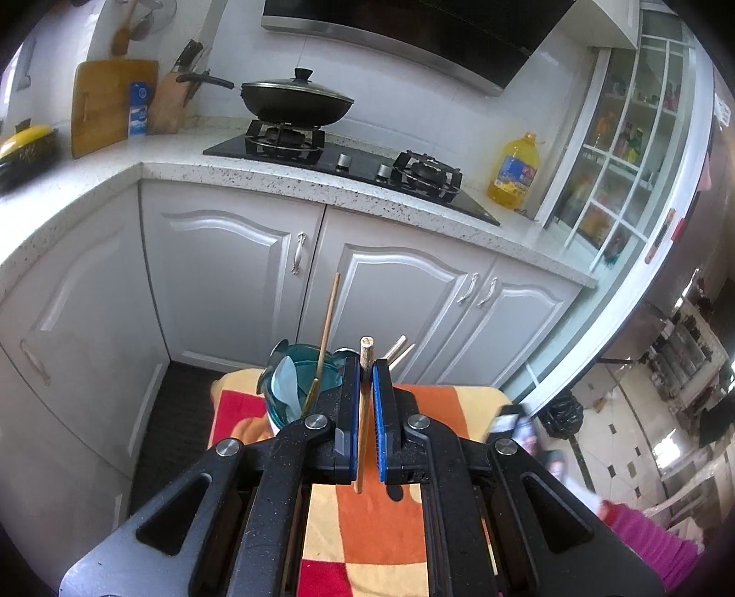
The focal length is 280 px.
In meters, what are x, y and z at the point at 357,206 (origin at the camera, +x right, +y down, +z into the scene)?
(-0.012, -0.188, 0.544)

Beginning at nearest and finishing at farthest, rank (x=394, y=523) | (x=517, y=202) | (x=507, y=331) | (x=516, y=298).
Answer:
1. (x=394, y=523)
2. (x=516, y=298)
3. (x=507, y=331)
4. (x=517, y=202)

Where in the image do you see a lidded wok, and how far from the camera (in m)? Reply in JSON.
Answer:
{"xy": [296, 101], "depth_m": 0.543}

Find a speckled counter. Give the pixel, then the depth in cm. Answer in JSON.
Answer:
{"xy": [275, 179], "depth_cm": 49.1}

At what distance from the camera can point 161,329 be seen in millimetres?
746

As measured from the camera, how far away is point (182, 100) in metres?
0.591

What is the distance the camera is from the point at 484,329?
0.859 meters

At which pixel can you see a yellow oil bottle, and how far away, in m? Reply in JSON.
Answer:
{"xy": [515, 171], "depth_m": 0.924}

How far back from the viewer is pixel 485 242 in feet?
2.029

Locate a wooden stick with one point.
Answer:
(365, 413)

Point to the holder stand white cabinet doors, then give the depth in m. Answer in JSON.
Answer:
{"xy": [229, 275], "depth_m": 0.646}

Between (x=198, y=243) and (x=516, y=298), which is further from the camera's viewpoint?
(x=516, y=298)

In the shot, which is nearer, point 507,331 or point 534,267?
point 534,267

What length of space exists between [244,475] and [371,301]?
68.1 centimetres

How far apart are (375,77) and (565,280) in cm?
97.6

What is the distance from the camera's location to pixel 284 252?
62.1 cm

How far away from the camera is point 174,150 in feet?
1.635

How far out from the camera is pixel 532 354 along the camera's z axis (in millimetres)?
1055

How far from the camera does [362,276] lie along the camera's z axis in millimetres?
683

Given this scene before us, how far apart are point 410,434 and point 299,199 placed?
1.790 ft

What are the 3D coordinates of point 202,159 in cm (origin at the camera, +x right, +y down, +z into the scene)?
(-33.9, -29.7, 47.2)

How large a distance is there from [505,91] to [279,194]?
1032 millimetres
